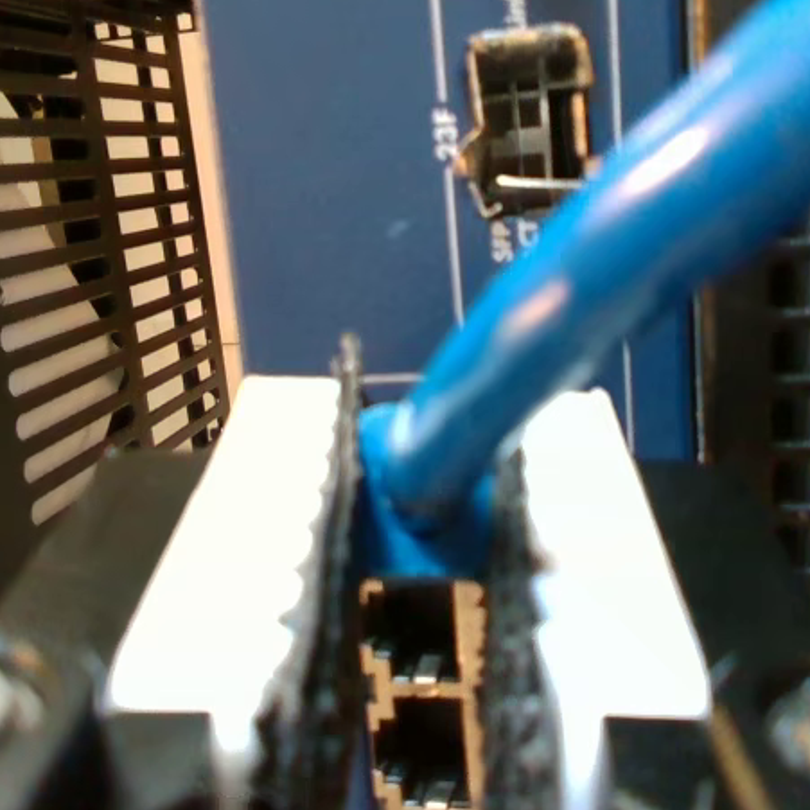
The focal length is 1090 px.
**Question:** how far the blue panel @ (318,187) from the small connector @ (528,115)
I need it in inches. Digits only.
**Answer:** 0.8

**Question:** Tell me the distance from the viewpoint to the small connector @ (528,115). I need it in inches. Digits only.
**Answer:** 3.9

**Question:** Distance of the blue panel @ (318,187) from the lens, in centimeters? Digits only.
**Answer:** 10.3

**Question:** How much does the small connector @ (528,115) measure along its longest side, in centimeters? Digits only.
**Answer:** 1.6

